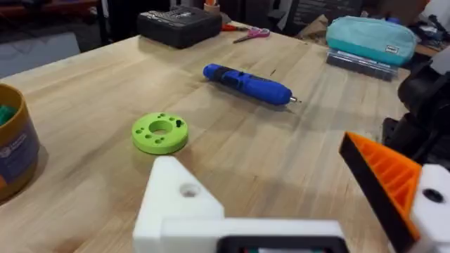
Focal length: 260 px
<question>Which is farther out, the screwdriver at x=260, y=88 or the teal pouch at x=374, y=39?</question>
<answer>The teal pouch</answer>
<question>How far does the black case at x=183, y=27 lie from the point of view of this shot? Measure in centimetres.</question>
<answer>~69.9 cm</answer>
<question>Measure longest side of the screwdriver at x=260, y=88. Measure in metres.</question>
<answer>~0.218 m</answer>
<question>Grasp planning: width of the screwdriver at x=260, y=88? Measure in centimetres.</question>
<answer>~4.3 cm</answer>
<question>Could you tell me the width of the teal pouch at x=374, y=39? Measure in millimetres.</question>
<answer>~108 mm</answer>
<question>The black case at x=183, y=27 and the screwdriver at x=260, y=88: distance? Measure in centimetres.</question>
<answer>~31.7 cm</answer>
